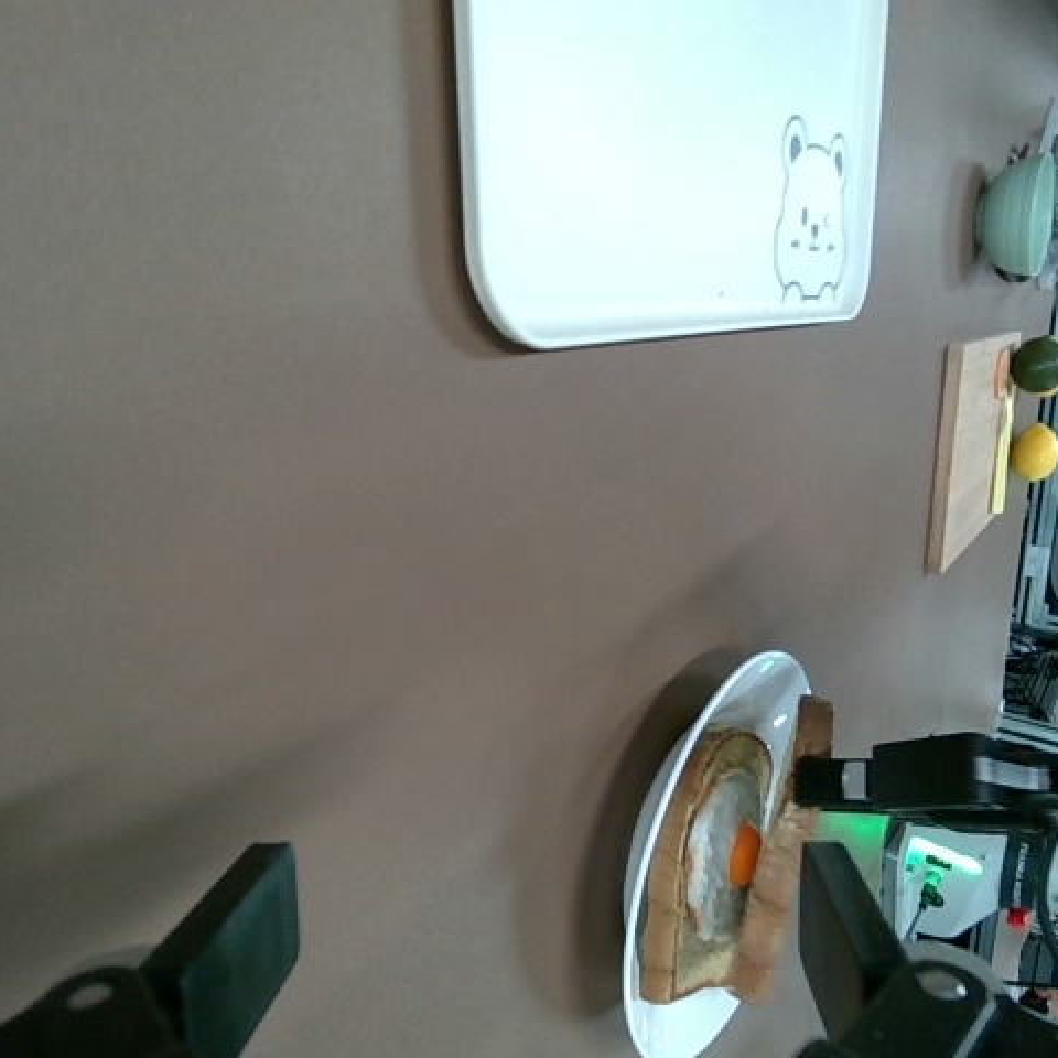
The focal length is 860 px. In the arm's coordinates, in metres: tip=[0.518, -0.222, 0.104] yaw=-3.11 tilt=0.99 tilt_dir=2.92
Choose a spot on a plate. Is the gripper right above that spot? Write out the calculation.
Plate: pixel (757, 699)
Where the gripper would land: (218, 711)
Error right in the picture ≈ 0.300 m
Error up in the picture ≈ -0.125 m
Picture right, in the arm's axes = (cos(yaw), sin(yaw)) = (cos(-3.11), sin(-3.11)) = (-1.000, -0.032)
Picture up, in the arm's axes = (-sin(yaw), cos(yaw)) = (0.032, -1.000)
Move = error right × picture right + error up × picture up = 0.300 × (-1.000, -0.032) + (-0.125) × (0.032, -1.000) = (-0.304, 0.115) m
Goal = tip + move = (0.518, -0.222) + (-0.304, 0.115) = (0.214, -0.107) m
Length of the move = √((-0.304)² + 0.115²) = 0.325 m
Lined up (within 0.02 m)? 0.325 ≥ 0.02, so no
